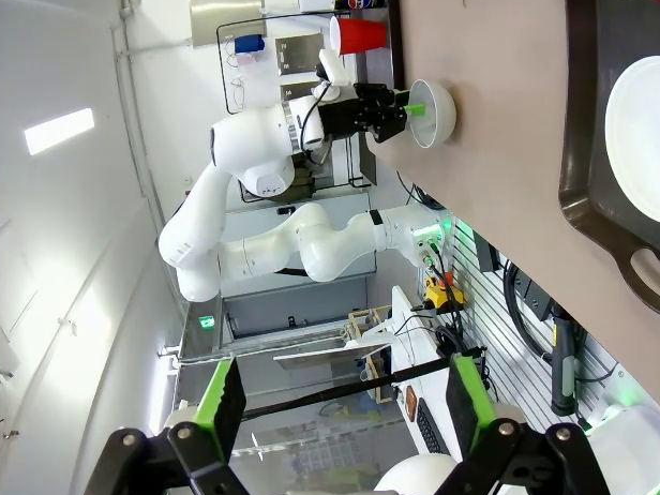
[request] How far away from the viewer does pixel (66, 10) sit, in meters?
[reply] 2.37 m
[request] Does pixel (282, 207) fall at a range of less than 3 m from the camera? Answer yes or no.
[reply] no
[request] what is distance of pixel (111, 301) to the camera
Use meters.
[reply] 2.73 m
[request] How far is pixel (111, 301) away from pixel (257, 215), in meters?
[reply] 2.16 m
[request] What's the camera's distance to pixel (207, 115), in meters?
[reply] 4.03 m
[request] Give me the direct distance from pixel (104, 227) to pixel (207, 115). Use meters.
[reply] 1.83 m
